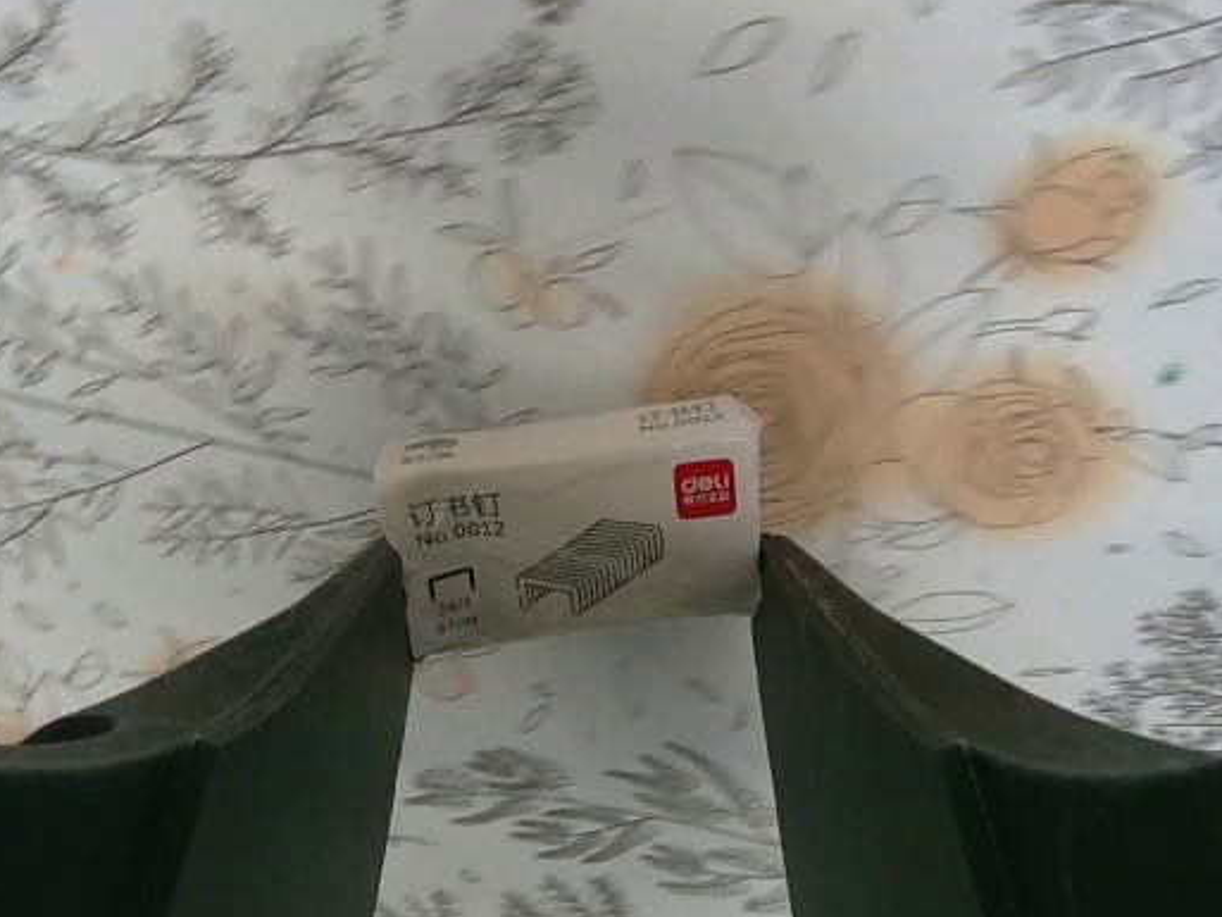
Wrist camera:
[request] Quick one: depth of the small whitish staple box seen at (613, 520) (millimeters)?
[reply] Roughly 133 millimeters.
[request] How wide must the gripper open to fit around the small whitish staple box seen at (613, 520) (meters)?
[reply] Roughly 0.031 meters.
